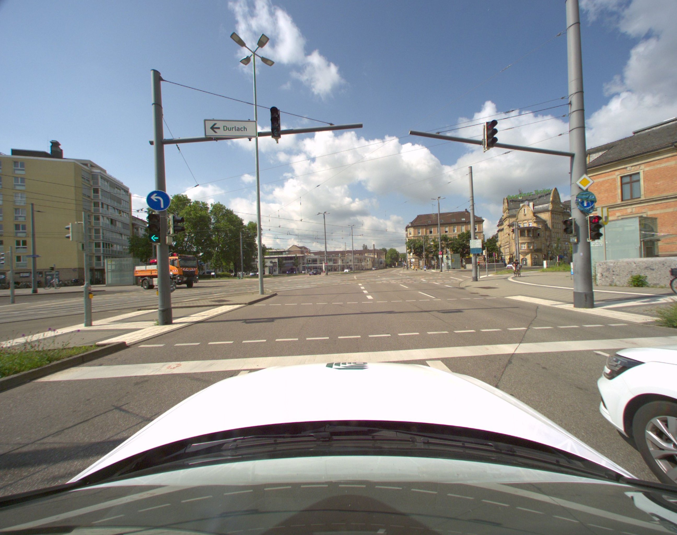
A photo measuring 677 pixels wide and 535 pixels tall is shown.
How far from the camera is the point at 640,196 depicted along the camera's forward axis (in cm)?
2375

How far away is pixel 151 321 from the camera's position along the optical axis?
792cm

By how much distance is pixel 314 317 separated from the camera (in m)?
8.07

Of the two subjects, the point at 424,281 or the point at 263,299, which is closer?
the point at 263,299

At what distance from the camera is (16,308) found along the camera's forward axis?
13.7 meters

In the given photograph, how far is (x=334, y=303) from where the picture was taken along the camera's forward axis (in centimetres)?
1169

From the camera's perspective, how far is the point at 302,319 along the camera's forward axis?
25.5ft

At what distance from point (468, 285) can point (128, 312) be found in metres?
20.9

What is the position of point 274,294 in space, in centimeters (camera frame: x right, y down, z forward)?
(-407, 169, 1503)

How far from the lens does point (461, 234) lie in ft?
255

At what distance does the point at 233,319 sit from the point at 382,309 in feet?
16.9

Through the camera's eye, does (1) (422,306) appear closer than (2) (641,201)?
Yes

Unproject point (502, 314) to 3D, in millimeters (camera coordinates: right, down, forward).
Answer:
(5201, 1545, 8268)

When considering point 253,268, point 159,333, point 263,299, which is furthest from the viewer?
point 253,268

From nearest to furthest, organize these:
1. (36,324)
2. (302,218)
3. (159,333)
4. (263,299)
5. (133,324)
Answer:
(159,333)
(133,324)
(36,324)
(263,299)
(302,218)

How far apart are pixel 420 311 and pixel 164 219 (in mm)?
68848

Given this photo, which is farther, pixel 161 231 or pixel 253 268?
pixel 253 268

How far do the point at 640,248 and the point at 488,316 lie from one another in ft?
63.2

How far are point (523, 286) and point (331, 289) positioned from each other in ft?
41.6

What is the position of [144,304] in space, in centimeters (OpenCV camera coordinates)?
(-1021, 194, 1298)

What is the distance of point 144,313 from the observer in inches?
395

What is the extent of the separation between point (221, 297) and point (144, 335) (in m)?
9.58

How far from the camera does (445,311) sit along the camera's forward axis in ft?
28.9
